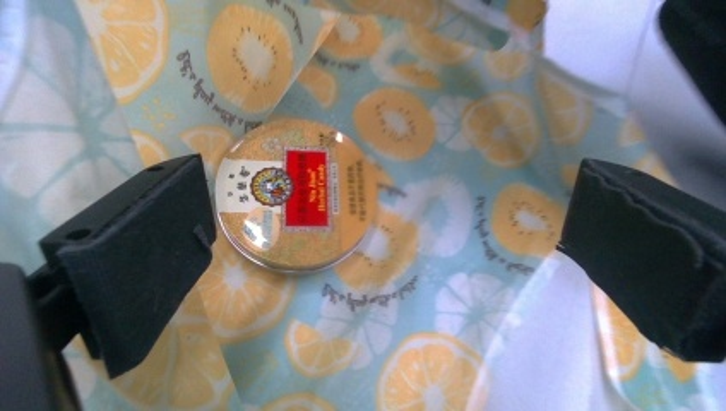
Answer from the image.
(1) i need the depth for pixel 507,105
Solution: about 22.8 cm
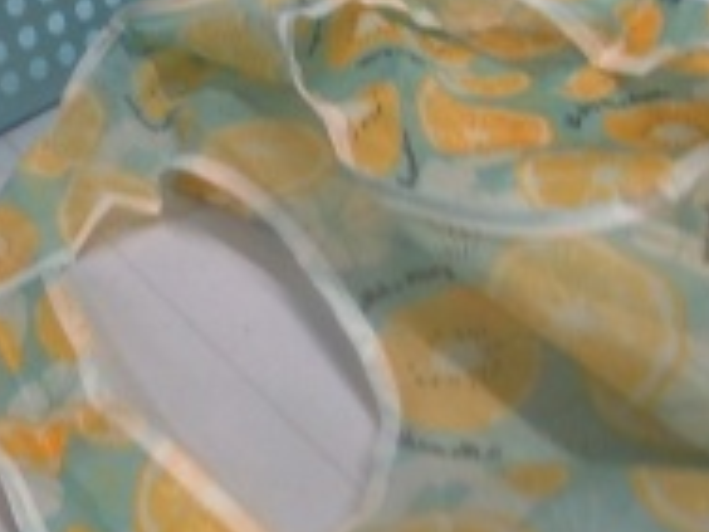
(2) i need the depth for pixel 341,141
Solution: about 27.6 cm
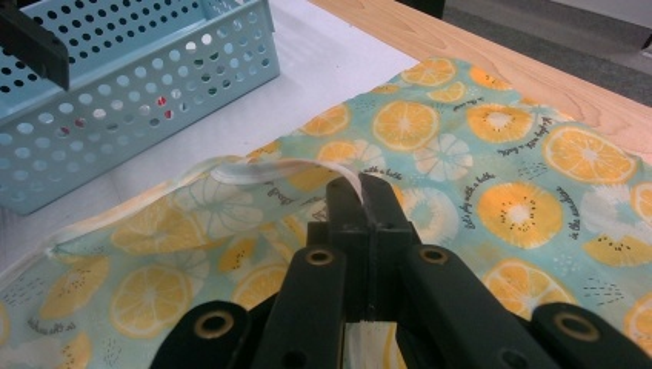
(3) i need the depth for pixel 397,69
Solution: about 33.1 cm
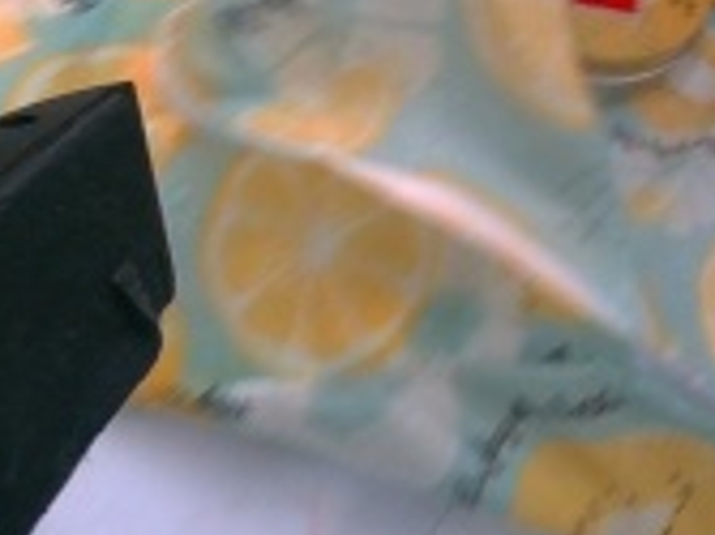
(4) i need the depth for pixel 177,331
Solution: about 19.6 cm
